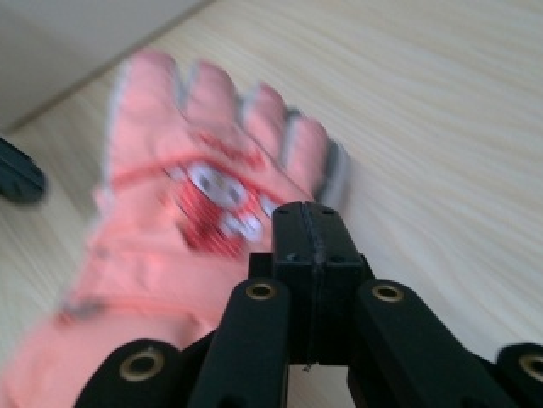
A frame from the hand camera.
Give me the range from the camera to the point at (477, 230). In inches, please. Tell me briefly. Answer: 8.2 inches or so.
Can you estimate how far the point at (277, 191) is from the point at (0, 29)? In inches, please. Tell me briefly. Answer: I'd say 10.0 inches.
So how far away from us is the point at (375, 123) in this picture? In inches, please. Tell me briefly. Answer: I'd say 10.1 inches.
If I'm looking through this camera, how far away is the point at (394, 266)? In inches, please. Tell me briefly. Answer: 8.0 inches, roughly.
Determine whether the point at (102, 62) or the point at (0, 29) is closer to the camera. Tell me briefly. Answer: Going with the point at (0, 29).
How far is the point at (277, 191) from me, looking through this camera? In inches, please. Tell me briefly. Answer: Roughly 6.8 inches.
